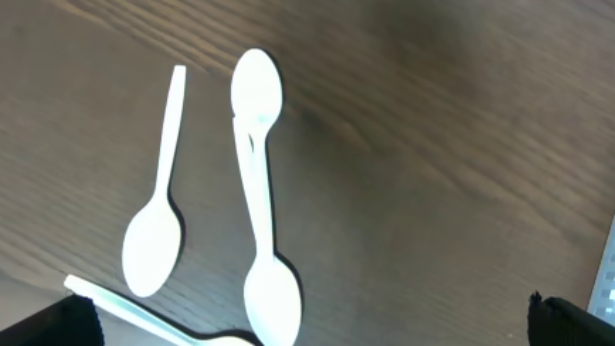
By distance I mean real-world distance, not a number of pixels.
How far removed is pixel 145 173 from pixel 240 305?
0.117 metres

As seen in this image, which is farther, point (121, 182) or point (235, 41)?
point (235, 41)

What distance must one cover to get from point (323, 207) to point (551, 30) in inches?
9.55

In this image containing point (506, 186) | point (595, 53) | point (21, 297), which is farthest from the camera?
point (595, 53)

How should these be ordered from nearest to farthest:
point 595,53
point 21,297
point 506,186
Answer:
point 21,297
point 506,186
point 595,53

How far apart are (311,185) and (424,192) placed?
8.6cm

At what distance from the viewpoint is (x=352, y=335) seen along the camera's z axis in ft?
1.074

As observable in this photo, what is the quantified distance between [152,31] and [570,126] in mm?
339

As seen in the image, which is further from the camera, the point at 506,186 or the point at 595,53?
the point at 595,53

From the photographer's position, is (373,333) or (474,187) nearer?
(373,333)

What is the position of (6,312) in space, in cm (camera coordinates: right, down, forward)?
(-20.6, 9.5, 31.6)

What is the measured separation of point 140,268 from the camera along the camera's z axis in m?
0.322

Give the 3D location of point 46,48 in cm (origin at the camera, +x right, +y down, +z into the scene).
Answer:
(-20.0, -9.5, 34.7)

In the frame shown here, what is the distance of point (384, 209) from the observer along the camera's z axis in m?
0.343

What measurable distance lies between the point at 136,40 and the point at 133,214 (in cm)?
13.4

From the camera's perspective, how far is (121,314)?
0.319 metres

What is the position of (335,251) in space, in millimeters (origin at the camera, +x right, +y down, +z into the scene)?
(20, 57, 336)

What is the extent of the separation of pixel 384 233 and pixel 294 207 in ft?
0.227

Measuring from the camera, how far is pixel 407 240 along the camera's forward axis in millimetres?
341

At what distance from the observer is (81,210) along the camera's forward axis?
329mm

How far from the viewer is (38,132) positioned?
0.336 m

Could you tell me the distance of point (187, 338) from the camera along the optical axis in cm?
31.8

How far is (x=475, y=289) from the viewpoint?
0.338 m
